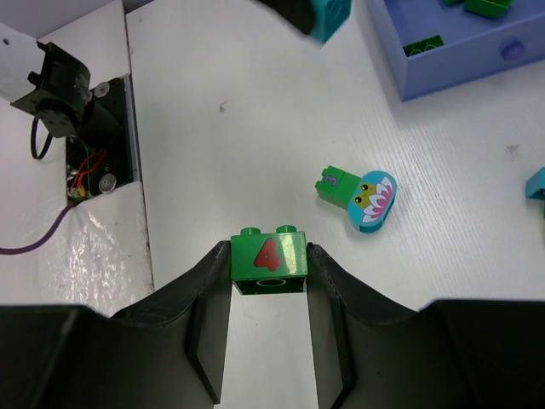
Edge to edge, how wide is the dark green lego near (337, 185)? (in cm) Just about 3.6 cm.
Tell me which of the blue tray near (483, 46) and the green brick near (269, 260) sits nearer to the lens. That's the green brick.
